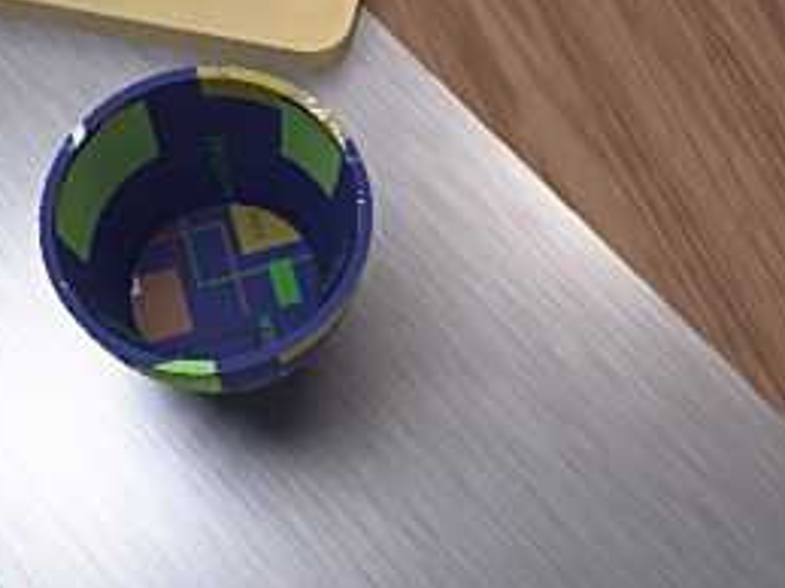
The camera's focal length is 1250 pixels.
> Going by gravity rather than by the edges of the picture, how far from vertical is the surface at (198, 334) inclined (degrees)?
90
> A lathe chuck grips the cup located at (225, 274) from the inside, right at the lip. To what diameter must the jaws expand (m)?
0.08
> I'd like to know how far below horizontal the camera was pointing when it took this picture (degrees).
70
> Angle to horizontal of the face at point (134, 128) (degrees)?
83
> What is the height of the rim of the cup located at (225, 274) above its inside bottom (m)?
0.06
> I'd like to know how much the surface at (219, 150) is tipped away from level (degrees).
77
